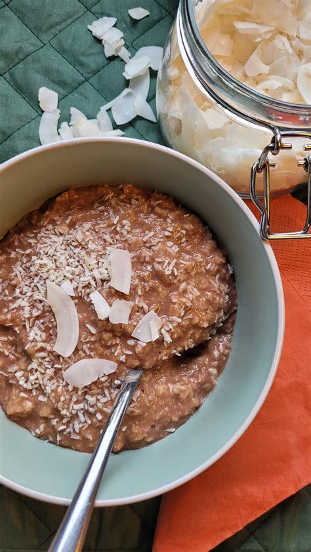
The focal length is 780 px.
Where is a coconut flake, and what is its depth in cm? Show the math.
Pixel: (63, 319)
Endpoints: (52, 282), (69, 355)
Apparent size = √((69 − 52)² + (355 − 282)²) = 75 px
Physical size ≈ 3.2 cm
Depth = focal length × physical size / apparent size = 780 × 3.2 / 75 = 33.3 cm
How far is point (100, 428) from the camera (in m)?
0.34
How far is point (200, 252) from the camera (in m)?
0.35
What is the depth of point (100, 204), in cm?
36.0
